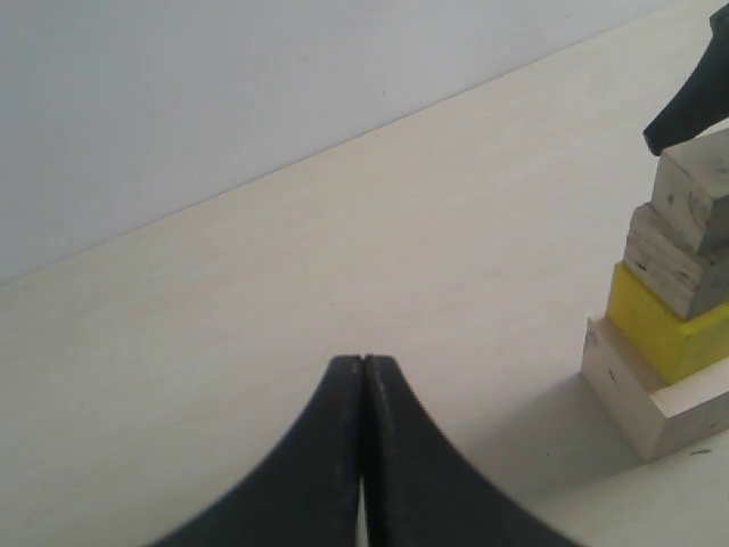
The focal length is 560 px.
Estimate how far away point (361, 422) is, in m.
0.098
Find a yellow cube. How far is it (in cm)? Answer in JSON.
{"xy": [677, 347], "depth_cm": 32.4}
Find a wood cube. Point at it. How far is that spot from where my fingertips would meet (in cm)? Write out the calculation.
Where the fingertips would meet: at (370, 397), depth ~ 12.0 cm
Wood cube: at (689, 198), depth ~ 27.0 cm
Forward = object depth - fingertip depth = 27.0 - 12.0 = 15.0 cm
Right of the fingertips ~ 15.4 cm
Down from the fingertips ~ -5.5 cm
Straight-line distance = sqrt(forward**2 + right**2 + down**2) = sqrt(15.0**2 + 15.4**2 + (-5.5)**2) = 22.2 cm
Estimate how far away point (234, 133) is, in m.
0.647
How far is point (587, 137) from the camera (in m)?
0.619
